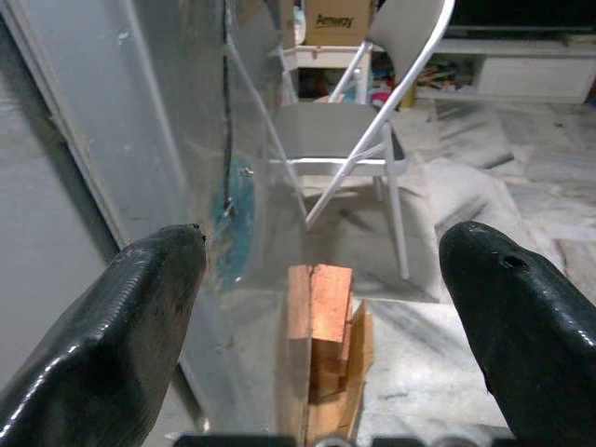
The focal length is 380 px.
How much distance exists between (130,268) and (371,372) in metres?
0.907

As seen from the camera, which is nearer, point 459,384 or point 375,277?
point 459,384

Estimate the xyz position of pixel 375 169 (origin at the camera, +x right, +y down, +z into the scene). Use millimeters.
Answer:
(179, -125, 901)

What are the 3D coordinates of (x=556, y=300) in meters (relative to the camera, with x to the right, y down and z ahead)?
(0.043, 0.013, 0.064)

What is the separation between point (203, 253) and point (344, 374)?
799 mm

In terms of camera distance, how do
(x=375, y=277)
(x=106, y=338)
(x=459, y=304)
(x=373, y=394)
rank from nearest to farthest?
(x=106, y=338) → (x=459, y=304) → (x=373, y=394) → (x=375, y=277)

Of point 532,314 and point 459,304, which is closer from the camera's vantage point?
point 532,314

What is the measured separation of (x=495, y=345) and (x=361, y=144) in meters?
0.779

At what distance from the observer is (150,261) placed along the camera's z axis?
0.240 ft

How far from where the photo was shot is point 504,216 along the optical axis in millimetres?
1306

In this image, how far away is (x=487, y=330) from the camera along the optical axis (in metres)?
0.081

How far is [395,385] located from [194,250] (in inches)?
34.89

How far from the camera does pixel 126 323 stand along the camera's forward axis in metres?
0.061

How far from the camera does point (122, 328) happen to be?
60 millimetres

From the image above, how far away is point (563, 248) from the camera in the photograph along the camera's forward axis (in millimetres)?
1176

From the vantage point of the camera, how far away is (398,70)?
803 millimetres

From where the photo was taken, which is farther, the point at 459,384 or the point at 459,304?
the point at 459,384

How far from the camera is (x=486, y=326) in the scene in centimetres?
8.2

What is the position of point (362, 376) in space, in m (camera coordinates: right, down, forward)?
(0.137, 0.338, 0.831)

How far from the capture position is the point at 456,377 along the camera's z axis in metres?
0.869

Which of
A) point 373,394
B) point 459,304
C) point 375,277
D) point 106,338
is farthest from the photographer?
point 375,277

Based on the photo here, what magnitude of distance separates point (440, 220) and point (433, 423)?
69.4 centimetres

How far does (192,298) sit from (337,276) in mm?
782
